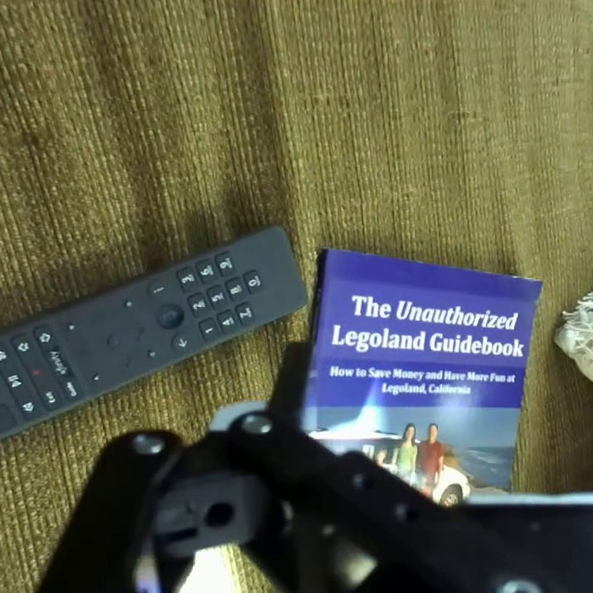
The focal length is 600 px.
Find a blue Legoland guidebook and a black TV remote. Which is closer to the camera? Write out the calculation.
Blue Legoland guidebook: pixel (419, 375), depth ≈ 36.5 cm
Black TV remote: pixel (101, 346), depth ≈ 27.3 cm
Comparison: 27.3 < 36.5
Closer: black TV remote
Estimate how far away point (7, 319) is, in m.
0.271
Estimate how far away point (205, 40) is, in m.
0.290
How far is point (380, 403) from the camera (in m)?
0.354
